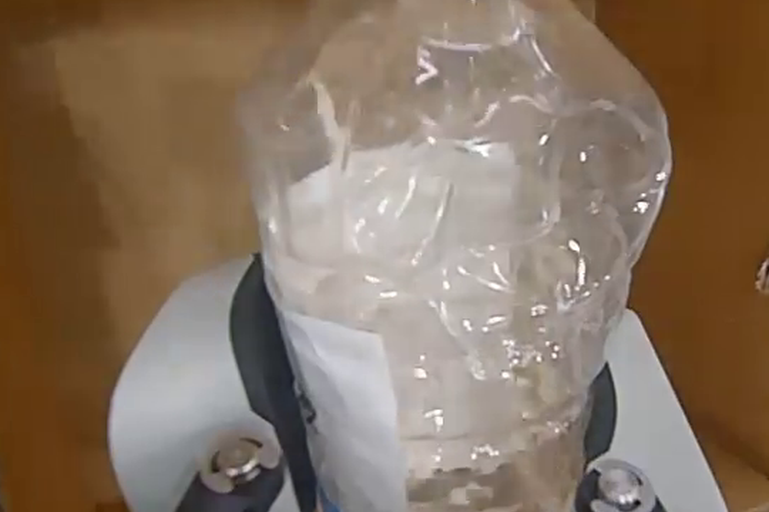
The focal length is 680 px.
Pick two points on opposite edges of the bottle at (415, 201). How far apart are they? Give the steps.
Physical size ≈ 5.9 cm
Edges: (257, 219), (670, 173)
Size in the image = sqrt((670 - 257)^2 + (219 - 173)^2) = 416 px
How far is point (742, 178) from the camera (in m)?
0.278
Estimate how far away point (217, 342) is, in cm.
10.8
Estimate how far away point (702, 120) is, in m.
0.290
